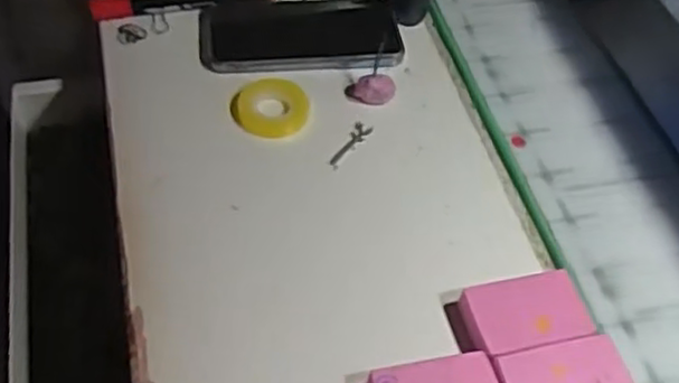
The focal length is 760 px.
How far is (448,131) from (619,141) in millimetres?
120

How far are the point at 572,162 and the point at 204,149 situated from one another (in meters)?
0.253

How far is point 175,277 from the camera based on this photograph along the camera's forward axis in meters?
0.454

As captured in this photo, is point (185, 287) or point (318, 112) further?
point (318, 112)

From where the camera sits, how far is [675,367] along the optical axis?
43.7cm

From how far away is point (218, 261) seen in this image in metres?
0.464

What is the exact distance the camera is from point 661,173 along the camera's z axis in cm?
53.5

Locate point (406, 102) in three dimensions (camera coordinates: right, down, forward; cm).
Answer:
(4.9, -6.5, 56.3)

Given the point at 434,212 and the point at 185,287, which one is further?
the point at 434,212

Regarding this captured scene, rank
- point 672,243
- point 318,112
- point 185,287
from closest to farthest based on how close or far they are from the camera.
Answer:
point 185,287
point 672,243
point 318,112

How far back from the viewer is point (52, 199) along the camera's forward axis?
58.8 centimetres

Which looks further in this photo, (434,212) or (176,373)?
(434,212)

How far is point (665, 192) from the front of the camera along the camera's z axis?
0.523 meters

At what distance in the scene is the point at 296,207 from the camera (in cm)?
49.3

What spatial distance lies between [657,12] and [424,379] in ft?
1.419

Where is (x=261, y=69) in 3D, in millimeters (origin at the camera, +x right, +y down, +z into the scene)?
(-58, -90, 563)

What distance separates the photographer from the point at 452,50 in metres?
0.597

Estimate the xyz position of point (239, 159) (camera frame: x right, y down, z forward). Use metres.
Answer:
(-0.067, -0.022, 0.515)

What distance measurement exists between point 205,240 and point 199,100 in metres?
0.124

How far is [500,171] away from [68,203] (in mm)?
323

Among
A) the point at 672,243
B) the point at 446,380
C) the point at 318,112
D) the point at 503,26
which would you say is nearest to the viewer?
the point at 446,380

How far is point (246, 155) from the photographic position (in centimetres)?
51.9

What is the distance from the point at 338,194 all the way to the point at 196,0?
0.692ft
